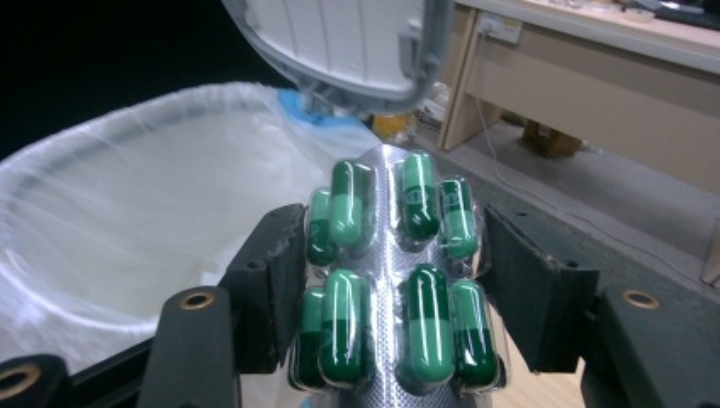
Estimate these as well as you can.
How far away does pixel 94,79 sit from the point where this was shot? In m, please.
0.456

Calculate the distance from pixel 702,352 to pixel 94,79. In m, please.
0.581

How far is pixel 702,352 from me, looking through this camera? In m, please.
0.054

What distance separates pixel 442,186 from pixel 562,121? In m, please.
1.561

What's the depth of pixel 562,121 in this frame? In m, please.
1.422

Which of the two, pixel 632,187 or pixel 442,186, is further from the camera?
pixel 632,187

